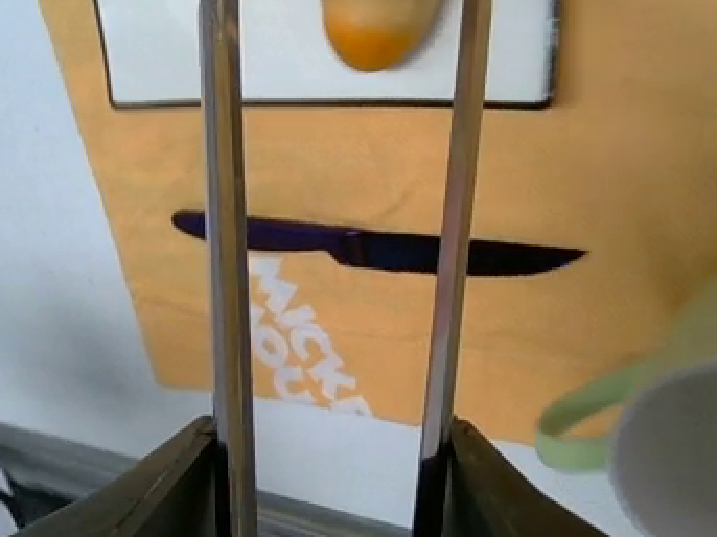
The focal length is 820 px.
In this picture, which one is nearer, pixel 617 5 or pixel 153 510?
pixel 153 510

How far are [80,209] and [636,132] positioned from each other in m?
0.31

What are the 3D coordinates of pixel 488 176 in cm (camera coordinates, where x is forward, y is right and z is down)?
(33.8, 5.3, -3.7)

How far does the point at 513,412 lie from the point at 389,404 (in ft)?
0.22

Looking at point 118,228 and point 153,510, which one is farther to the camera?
point 118,228

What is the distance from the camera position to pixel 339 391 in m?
0.43

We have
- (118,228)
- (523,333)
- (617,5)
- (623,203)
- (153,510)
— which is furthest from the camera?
(118,228)

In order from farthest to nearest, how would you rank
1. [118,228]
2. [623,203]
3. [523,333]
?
[118,228] → [523,333] → [623,203]

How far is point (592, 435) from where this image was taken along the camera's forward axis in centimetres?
30.0

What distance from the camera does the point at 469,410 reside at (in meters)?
0.39

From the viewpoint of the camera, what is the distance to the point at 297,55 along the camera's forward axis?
350 mm

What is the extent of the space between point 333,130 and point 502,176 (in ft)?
0.26

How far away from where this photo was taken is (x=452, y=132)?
0.33 metres

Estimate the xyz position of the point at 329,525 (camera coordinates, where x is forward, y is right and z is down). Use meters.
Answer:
(0.482, -0.018, 0.155)

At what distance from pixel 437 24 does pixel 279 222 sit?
0.13 metres

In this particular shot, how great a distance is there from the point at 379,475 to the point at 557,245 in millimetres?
178

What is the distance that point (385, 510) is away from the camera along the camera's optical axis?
452 millimetres

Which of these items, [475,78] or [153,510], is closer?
[153,510]

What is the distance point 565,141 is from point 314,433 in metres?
0.22

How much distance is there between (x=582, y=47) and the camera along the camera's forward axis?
300 millimetres

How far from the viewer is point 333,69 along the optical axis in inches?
13.55

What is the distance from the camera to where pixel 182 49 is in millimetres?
375

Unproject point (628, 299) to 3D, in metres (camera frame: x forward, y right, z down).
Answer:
(0.329, 0.109, 0.013)
